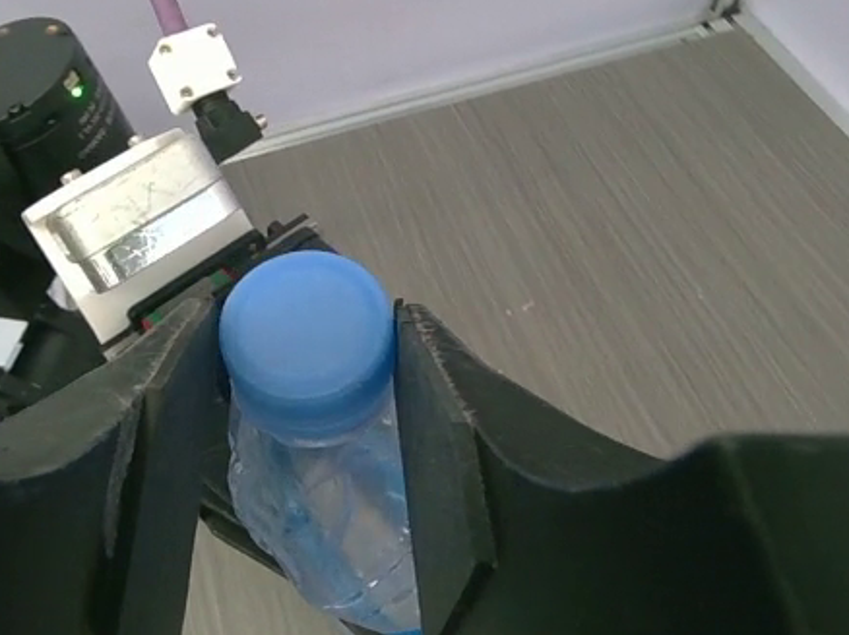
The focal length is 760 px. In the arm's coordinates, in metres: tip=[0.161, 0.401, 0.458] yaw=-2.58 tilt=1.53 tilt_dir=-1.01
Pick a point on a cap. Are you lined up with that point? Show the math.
Cap: pixel (307, 333)
Where the gripper would land if lowered straight down: (300, 319)
Offset right in the picture ≈ 0.002 m
Offset up in the picture ≈ -0.007 m
Picture right, in the arm's axes = (cos(yaw), sin(yaw)) = (cos(-2.58), sin(-2.58)) = (-0.846, -0.533)
Picture up, in the arm's axes = (-sin(yaw), cos(yaw)) = (0.533, -0.846)
Move = offset right × picture right + offset up × picture up = 0.002 × (-0.846, -0.533) + (-0.007) × (0.533, -0.846) = (-0.005, 0.005) m
New position = tip + move = (0.161, 0.401) + (-0.005, 0.005) = (0.156, 0.406) m
Length of the move = √((-0.005)² + 0.005²) = 0.007 m
Lined up (within 0.02 m)? 0.007 < 0.02, so yes
